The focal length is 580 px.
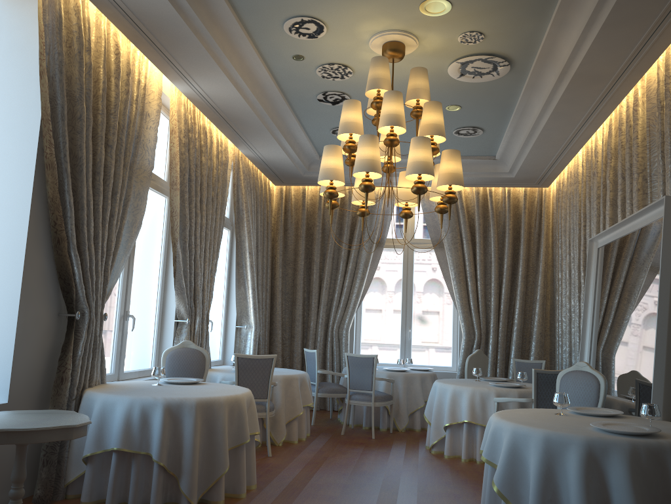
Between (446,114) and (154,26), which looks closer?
(154,26)

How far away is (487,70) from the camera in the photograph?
6357 millimetres

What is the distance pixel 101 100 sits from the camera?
522cm

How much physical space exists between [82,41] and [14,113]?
0.83 m

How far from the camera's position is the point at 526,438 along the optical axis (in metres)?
3.88

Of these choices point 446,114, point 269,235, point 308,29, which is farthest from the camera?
point 269,235

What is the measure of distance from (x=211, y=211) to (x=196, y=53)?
8.11ft

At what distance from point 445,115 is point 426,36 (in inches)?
83.8

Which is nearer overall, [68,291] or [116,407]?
[116,407]

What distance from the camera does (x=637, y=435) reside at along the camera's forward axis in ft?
12.2

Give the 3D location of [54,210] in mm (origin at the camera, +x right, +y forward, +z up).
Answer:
(-2268, 4693, 331)

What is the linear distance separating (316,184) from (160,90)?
15.0 feet

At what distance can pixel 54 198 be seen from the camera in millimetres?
4669

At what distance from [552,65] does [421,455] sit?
457 centimetres

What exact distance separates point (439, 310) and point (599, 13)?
12705 mm

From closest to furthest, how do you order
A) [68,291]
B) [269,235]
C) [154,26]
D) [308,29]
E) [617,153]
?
[68,291]
[154,26]
[308,29]
[617,153]
[269,235]

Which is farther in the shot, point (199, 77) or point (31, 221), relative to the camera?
point (199, 77)

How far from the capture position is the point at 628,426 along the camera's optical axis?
154 inches

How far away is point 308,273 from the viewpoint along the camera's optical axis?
10.9m

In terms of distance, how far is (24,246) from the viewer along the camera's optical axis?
4501 mm

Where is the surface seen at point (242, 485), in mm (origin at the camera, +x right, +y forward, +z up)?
(-773, 4845, -1942)

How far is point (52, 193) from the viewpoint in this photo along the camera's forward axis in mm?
4665

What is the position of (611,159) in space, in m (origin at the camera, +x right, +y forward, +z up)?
(3.35, 7.04, 1.12)
